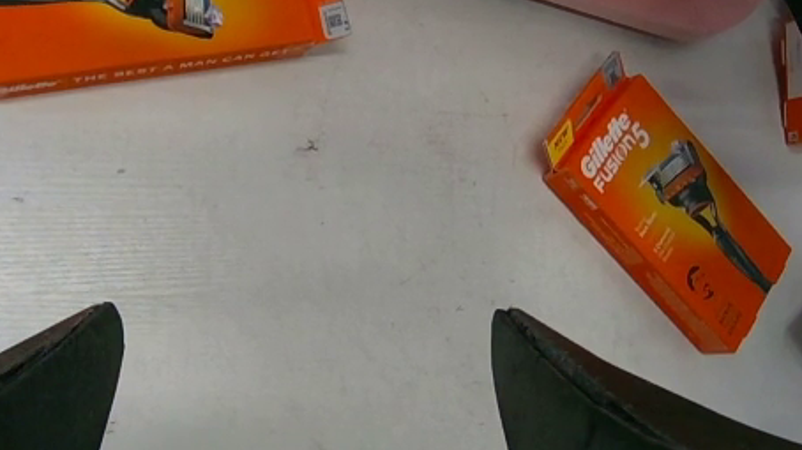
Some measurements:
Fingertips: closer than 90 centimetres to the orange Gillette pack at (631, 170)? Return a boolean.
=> True
